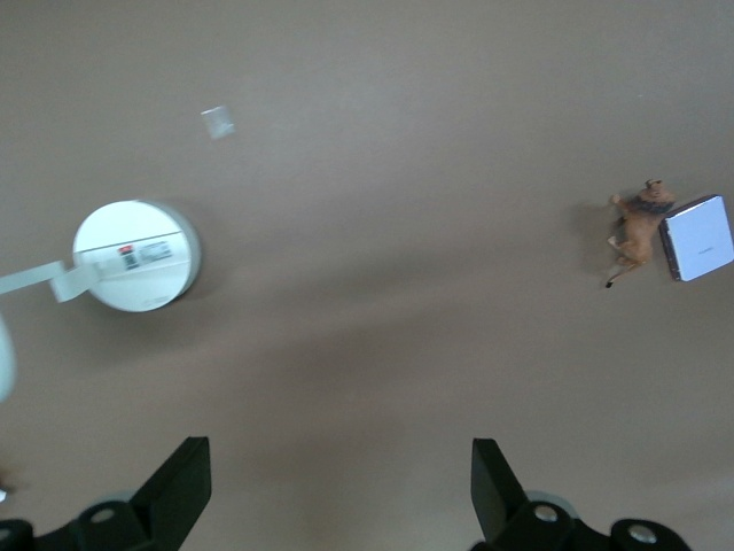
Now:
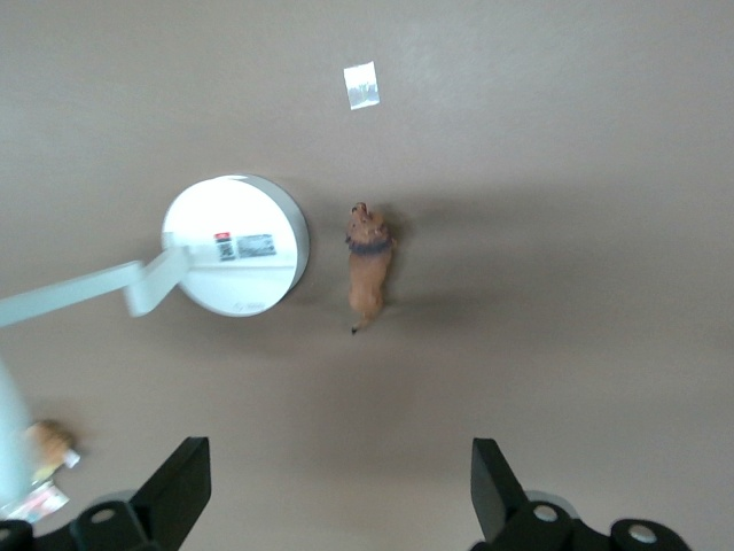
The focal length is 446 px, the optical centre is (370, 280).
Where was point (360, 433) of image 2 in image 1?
[269, 399]
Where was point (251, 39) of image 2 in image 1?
[129, 98]
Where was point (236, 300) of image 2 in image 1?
[143, 297]
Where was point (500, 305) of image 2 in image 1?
[353, 267]
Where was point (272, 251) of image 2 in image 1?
[169, 254]
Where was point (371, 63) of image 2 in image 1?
[221, 106]
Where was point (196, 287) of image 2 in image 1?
[106, 292]
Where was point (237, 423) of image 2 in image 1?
[161, 417]
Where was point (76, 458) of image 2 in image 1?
[3, 495]
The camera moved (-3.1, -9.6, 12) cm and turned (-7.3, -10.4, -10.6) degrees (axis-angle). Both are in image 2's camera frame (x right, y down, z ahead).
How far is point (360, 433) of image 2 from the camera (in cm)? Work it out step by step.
Same point in image 1: (269, 399)
Lens distortion: small
Without the rotation = (269, 399) rotated by (7.3, 10.4, 10.6) degrees = (339, 325)
Disparity in y = 325 - 433 = -108 px
Pixels from centre = 325 - 280 = 45 px
Depth = (focal length * move down - pixels from centre * move ahead) / disparity = (446 * (-9.6) - 45 * 12) / (-108) = (-4281.6 - 540) / (-108) = -4821.6 / (-108) = 44.6 cm
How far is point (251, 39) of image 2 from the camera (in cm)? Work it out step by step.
Same point in image 1: (129, 98)
Lens distortion: small
Without the rotation = (129, 98) rotated by (7.3, 10.4, 10.6) degrees = (254, 9)
Disparity in y = 9 - 39 = -30 px
Pixels from centre = 9 - 280 = -271 px
Depth = (focal length * move down - pixels from centre * move ahead) / disparity = (446 * (-9.6) - (-271) * 12) / (-30) = (-4281.6 - (-3252)) / (-30) = -1029.6 / (-30) = 34.3 cm
